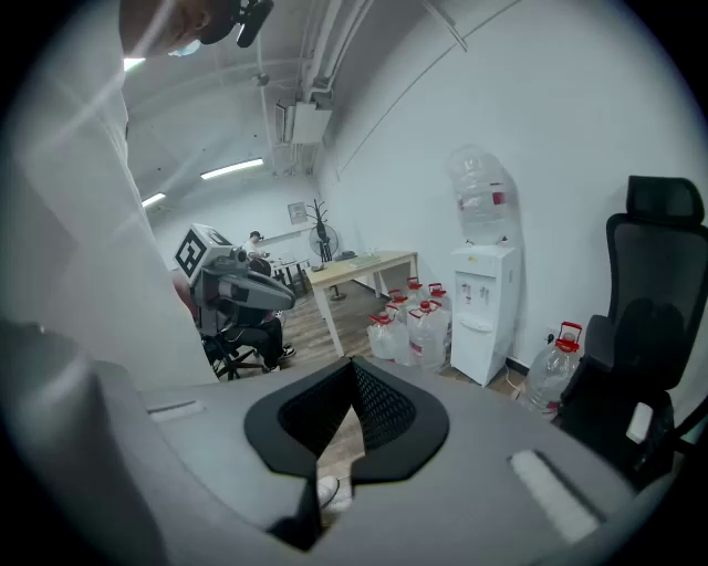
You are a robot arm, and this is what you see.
(1) Tell me how far into the scene point (490, 352) sits, measured from the camera. (in centimetres) No need to be exact. Say it as you would aloud.
Solution: seventy-two centimetres
(2) How far do you reckon point (313, 166) is from point (459, 195) (centimetres)? No need to be exact. Say it as you would aloud.
Solution: four hundred sixty-eight centimetres
(3) How far away does point (313, 166) sit from the point where this was shot (centimetres)? No need to be exact. Say it as you would aloud.
Solution: four hundred ten centimetres
(4) Hey, which is nearer the camera, point (299, 347) or point (476, 326)?
Solution: point (476, 326)
(5) From where the camera sits, does point (459, 195) lie nearer than point (325, 336)?
Solution: yes
(6) Could you work out the distance between point (325, 336) and point (476, 326) (centimetres)? No need to be exact. Say it as you would aloud.
Solution: one hundred fifty-seven centimetres
(7) How far off is point (454, 367) from whoever took this picture (centimetres)? No need to be exact. Say it as you would aloud.
Solution: one hundred three centimetres
